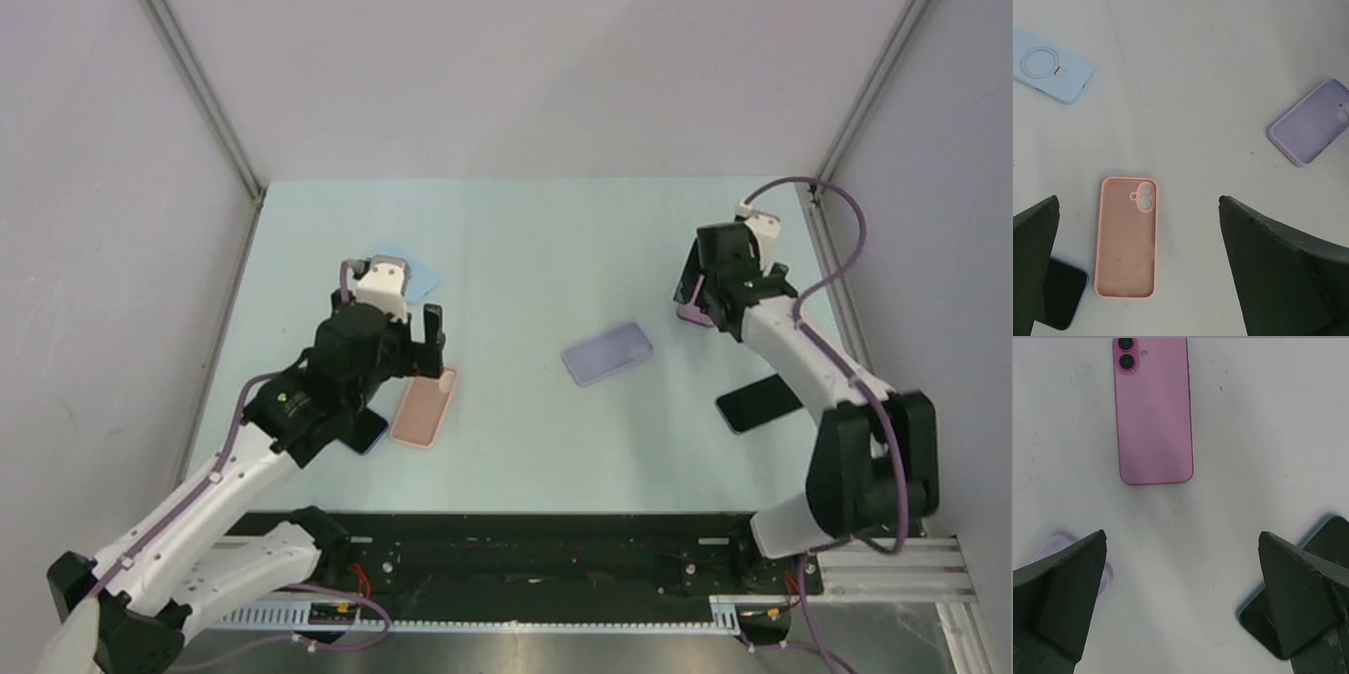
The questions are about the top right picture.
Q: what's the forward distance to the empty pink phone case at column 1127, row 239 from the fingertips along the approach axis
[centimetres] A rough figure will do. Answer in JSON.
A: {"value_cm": 7}
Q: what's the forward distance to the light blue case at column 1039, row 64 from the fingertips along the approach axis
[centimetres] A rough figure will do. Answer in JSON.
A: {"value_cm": 30}
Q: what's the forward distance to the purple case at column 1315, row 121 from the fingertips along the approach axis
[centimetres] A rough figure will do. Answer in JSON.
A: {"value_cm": 23}
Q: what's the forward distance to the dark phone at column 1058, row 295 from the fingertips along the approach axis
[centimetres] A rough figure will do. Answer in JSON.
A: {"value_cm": 1}
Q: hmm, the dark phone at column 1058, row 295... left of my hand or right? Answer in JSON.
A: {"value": "left"}
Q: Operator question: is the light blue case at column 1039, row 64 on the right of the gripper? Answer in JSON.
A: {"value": false}
